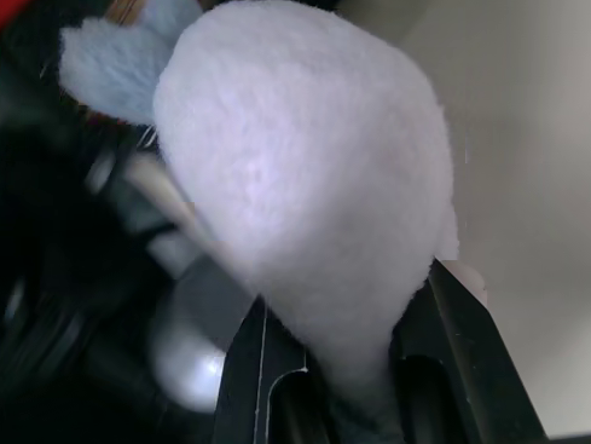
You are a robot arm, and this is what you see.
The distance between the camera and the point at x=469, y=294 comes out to 67 mm.
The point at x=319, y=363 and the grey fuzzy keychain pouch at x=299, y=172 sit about 28 mm from each other.
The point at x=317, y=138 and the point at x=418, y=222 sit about 19 mm from each other.
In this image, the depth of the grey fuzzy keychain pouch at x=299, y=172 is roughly 57 mm.
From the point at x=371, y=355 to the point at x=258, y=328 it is 17 mm.
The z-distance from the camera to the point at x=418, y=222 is 65 mm.
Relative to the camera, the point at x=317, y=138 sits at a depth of 57 mm.
